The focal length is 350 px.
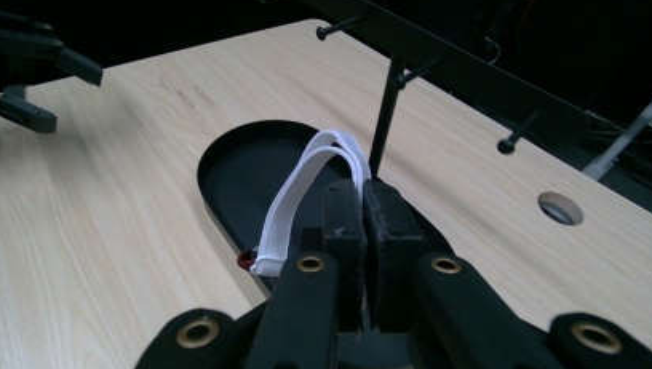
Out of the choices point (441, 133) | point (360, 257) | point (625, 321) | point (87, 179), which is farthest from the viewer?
point (441, 133)

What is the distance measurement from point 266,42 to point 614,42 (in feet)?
3.87

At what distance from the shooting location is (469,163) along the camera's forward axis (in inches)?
17.00

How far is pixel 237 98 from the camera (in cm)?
48.5

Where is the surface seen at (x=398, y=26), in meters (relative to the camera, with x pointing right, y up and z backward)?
(0.048, 0.104, -0.227)

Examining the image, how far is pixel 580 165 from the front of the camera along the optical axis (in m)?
1.50

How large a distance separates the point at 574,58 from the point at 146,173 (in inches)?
59.20

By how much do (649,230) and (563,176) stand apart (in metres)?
0.10

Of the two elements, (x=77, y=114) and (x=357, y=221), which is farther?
(x=77, y=114)

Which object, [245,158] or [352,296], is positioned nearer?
[352,296]

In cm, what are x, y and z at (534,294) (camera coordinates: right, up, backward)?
(19.0, -10.0, -31.6)

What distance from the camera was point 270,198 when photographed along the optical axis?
36.3 cm

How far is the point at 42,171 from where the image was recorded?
36.5cm

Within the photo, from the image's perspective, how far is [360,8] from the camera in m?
0.24

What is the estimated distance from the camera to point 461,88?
21.8 centimetres

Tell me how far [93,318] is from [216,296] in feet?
0.31

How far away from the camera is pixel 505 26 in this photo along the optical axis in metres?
1.57

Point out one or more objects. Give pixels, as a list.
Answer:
- white strap (304, 189)
